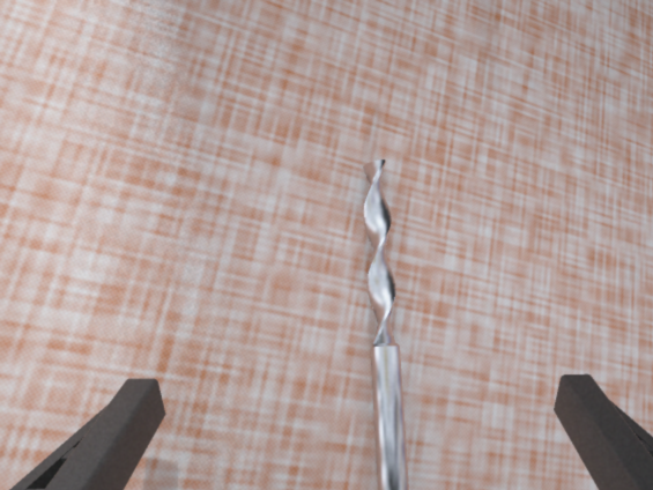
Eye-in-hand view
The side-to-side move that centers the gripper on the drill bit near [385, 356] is 6 mm to the right.
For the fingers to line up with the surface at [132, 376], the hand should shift 53 mm to the left.
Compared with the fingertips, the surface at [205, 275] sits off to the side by 39 mm to the left.
